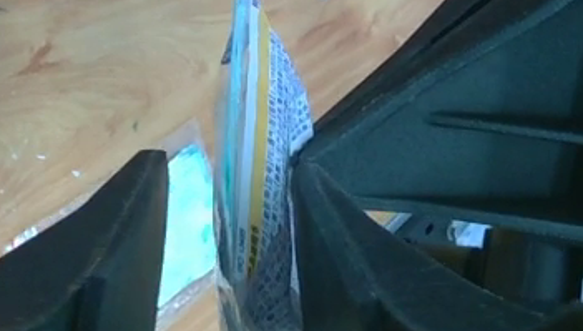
Report the depth value at the spot at pixel (193, 79). Use inches. Digits only. Answer: 15.8
what's the real distance the spot at pixel (336, 55) to the spot at pixel (45, 223)
Use inches. Digits only. Answer: 10.6
What distance separates the spot at pixel (240, 122) from the camera? Use inches. Digits only. Answer: 5.8
How far is the spot at pixel (117, 265) from me, looking through this camera? Use inches. Digits only. Answer: 3.9
what depth is the spot at pixel (45, 223) at
Use inches. Digits only. Answer: 12.6
How far does the camera sit from the spot at pixel (336, 55)? Use inches. Digits only. Answer: 20.6
Which is nearer in depth, the spot at pixel (9, 19) or the spot at pixel (105, 275)? Answer: spot at pixel (105, 275)
